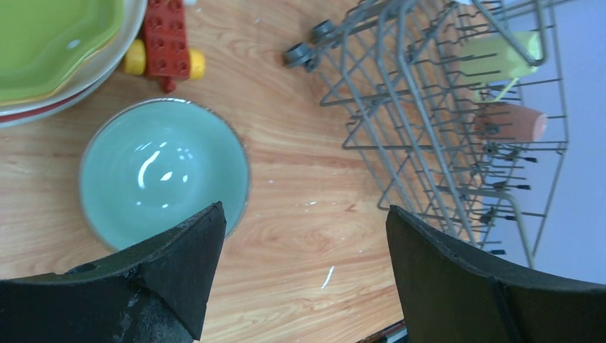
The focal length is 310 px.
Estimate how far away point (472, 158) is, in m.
0.655
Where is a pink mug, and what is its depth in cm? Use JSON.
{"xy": [511, 121], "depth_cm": 56.3}
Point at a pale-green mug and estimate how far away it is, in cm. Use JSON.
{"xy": [497, 56], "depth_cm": 49.7}
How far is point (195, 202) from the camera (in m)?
0.259
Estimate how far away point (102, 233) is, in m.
0.192
